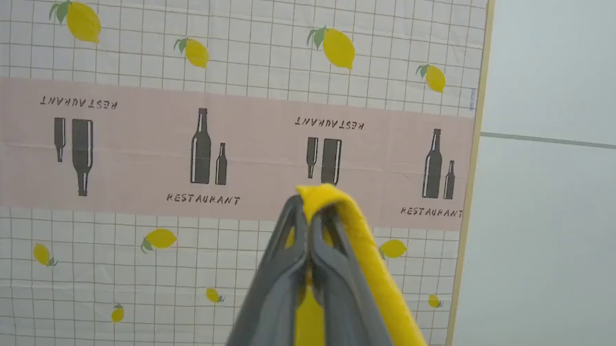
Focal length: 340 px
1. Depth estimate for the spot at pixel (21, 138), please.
72.7 centimeters
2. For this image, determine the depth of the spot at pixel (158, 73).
76.0 centimeters
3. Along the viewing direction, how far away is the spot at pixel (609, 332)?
122.5 centimeters
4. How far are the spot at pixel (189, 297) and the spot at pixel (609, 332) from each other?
150.9 centimeters
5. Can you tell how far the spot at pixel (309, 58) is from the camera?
81.1 centimeters
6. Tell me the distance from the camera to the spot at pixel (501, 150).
110.0 centimeters
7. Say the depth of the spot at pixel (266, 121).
80.8 centimeters
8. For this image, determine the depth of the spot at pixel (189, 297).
81.9 centimeters
